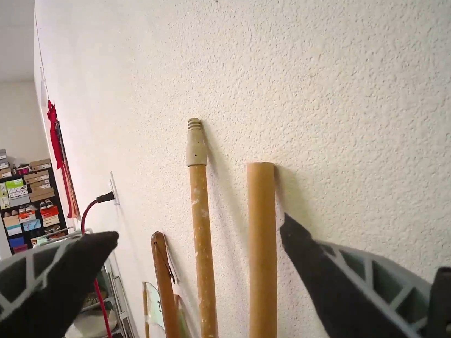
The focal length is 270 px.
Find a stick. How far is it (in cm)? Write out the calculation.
Position in the image: (260, 173)
Opposite edges: (250, 302), (277, 302)
Apparent size = 277 - 250 = 27 px
Physical size ≈ 2.9 cm
Distance = focal length * physical size / apparent size = 270 * 2.9 / 27 = 29.0 cm
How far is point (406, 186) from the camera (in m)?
0.189
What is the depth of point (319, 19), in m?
0.221
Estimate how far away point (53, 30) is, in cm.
146.5
